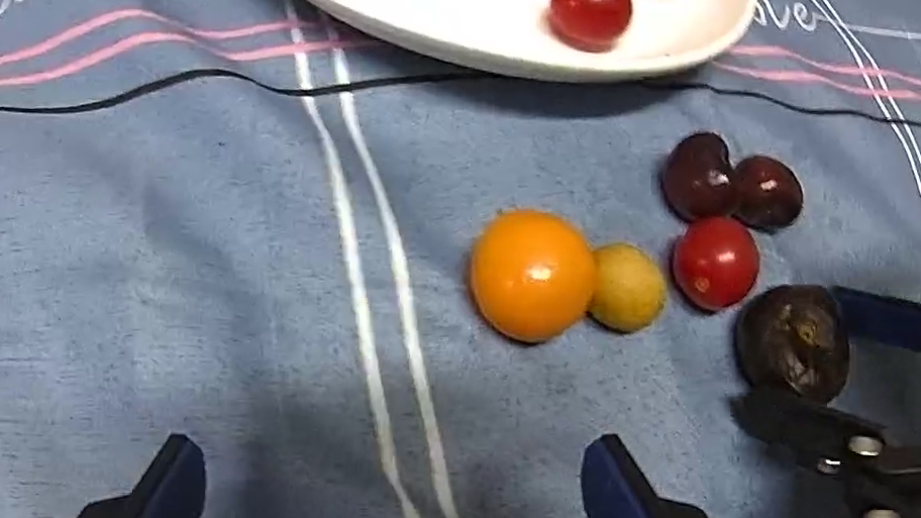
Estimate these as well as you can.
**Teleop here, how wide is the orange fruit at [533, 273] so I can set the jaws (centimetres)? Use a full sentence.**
The orange fruit at [533, 273] is approximately 4 cm in width.

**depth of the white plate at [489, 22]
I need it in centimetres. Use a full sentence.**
The camera sees the white plate at [489, 22] at a depth of 23 cm.

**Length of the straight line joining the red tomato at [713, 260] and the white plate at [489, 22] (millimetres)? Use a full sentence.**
In the real scene, the red tomato at [713, 260] and the white plate at [489, 22] are separated by 124 mm, point to point.

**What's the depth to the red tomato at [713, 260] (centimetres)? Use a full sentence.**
The camera is separated from the red tomato at [713, 260] by 18 cm.

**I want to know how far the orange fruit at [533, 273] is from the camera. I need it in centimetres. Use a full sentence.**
The distance between the lens and the orange fruit at [533, 273] is 16 cm.

